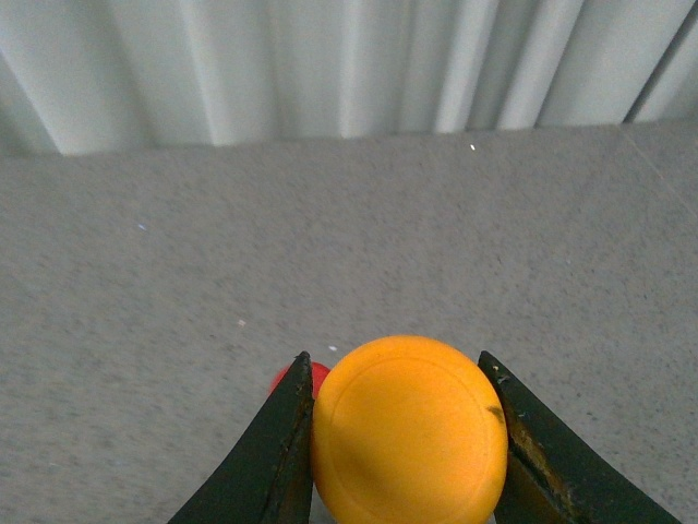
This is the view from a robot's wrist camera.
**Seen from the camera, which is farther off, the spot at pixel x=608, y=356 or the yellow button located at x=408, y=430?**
The spot at pixel x=608, y=356.

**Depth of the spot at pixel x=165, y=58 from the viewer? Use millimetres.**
419 mm.

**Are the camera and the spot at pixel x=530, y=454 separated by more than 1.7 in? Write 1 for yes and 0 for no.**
1

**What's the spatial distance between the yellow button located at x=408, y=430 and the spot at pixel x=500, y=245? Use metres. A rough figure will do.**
0.36 m.

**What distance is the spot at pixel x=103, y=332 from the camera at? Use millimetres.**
332 mm.

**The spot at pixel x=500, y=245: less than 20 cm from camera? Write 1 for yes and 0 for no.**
0

